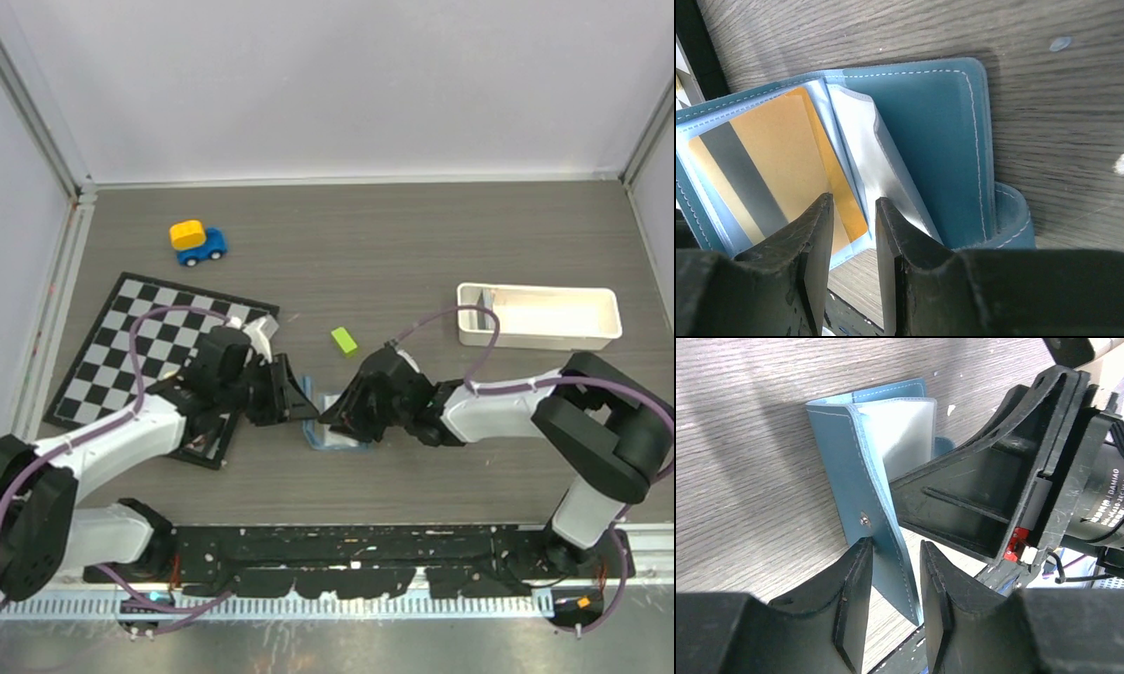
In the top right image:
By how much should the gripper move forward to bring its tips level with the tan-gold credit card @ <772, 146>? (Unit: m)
0.012 metres
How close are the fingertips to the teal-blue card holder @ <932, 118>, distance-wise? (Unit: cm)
6.3 centimetres
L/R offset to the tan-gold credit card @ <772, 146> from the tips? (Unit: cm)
3.6 centimetres left
